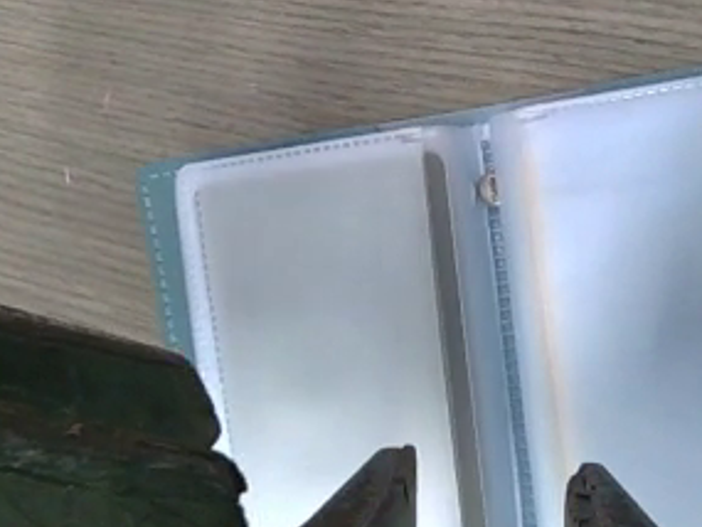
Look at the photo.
Operator: Find the distance between the point at column 50, row 498 and the camera. In cm, please. Round it.
Robot: 11
Operator: If you measured from the camera, how much farther would the point at column 232, row 28 be than the point at column 653, row 350? In cm, please. Round it.
Robot: 6
Operator: Is it the point at column 284, row 112 or the point at column 550, row 43 that's farther from the camera?
Robot: point at column 284, row 112
Operator: At what distance from the camera does the point at column 294, row 493 appear? In cm, please. Round it.
Robot: 20
Operator: What distance is the point at column 267, row 353 from the camera at? In cm, please. Round it.
Robot: 20
Operator: So how far is the point at column 50, row 498 from the point at column 284, row 112? In cm, please. Round it.
Robot: 12
Operator: Length of the straight line joining the point at column 294, row 493 and the point at column 267, row 353? In cm, please. Round it.
Robot: 3
Operator: Measure the point at column 653, row 350 to the point at column 550, row 43, straight line. In cm, please. Round it.
Robot: 6
